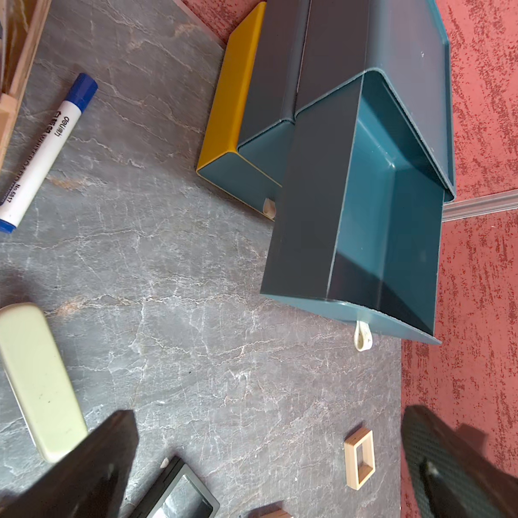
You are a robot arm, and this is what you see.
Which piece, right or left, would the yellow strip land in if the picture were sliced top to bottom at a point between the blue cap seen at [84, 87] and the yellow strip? right
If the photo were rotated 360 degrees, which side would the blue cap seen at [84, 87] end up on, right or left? left
